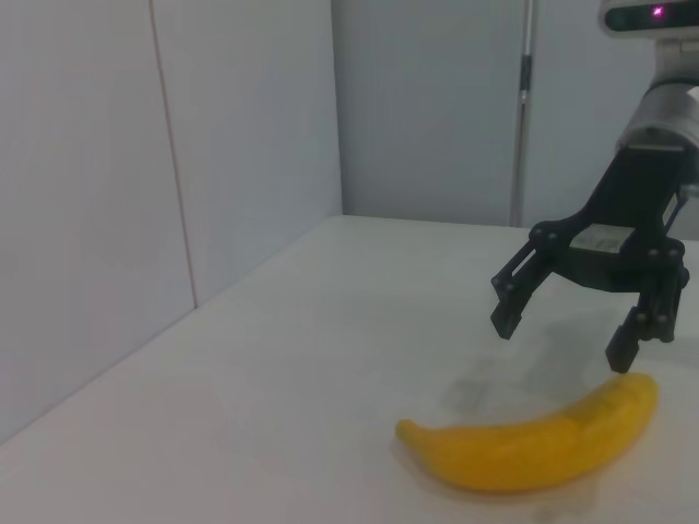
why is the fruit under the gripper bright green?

the fruit isn't green, it's a yellow banana.

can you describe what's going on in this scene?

a yellow banana is lying on a plain white surface, with pale panels standing behind and to the left. a robot gripper with two black fingers is spread open just above the banana on the right side. nothing else is on the surface.

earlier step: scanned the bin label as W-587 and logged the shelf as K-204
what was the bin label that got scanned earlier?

W-587

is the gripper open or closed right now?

it's open

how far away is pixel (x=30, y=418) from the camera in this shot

~48.1 cm.

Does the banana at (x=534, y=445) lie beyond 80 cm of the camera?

No.

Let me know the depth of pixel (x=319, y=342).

~57.8 cm.

